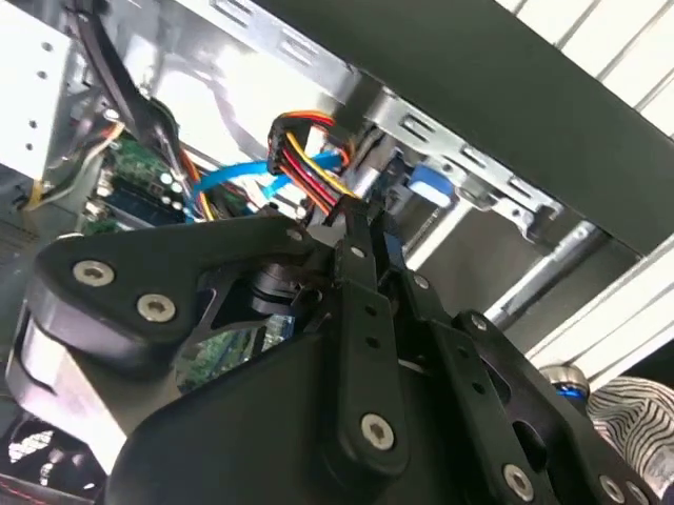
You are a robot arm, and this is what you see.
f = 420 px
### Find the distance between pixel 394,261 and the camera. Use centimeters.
13.1 cm

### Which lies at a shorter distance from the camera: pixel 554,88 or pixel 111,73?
pixel 554,88

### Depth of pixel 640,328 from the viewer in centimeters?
40.5 cm

